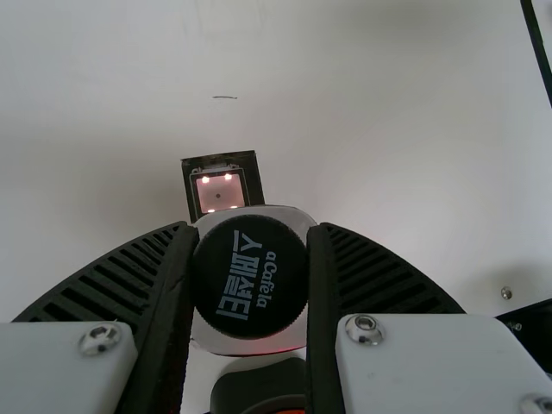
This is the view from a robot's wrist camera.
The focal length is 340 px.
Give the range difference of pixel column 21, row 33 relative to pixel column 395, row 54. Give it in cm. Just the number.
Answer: -8
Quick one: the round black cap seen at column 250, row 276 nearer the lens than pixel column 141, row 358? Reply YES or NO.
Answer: NO
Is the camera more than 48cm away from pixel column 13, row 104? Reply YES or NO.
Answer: NO
